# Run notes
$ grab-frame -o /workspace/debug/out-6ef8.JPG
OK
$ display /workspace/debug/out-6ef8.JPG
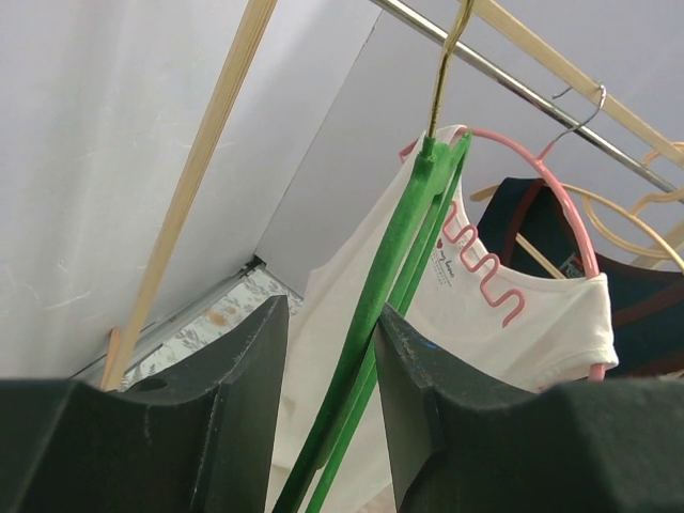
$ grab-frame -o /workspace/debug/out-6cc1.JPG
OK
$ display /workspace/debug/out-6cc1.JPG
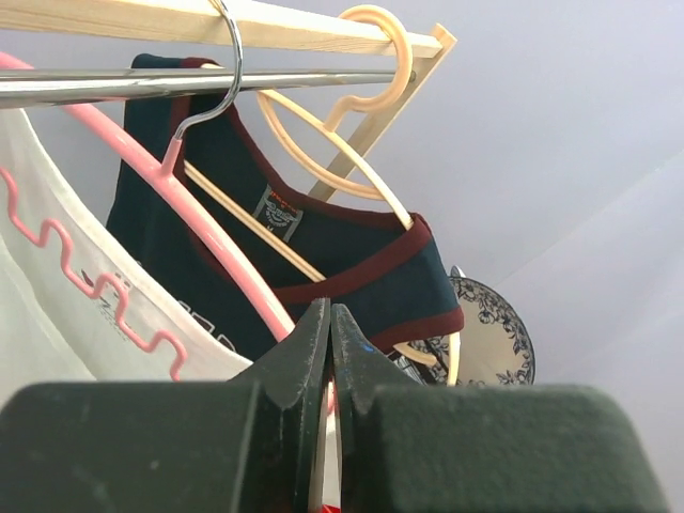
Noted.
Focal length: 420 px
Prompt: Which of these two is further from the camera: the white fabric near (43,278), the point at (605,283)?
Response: point at (605,283)

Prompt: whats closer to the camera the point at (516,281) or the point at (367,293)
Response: point at (367,293)

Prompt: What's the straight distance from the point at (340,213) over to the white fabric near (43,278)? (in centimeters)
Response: 20.6

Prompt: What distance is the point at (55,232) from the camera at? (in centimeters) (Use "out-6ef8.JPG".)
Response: 37.7

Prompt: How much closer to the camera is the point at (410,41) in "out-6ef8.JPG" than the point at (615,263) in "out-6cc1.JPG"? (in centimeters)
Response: 13.8

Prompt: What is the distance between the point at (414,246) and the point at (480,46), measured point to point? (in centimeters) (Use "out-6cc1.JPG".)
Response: 35.6

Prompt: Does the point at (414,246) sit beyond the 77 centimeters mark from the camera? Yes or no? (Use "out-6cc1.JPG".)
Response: no

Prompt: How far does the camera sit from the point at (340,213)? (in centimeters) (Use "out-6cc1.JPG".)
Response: 34.1

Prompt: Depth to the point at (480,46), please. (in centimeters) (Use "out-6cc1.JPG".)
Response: 52.1

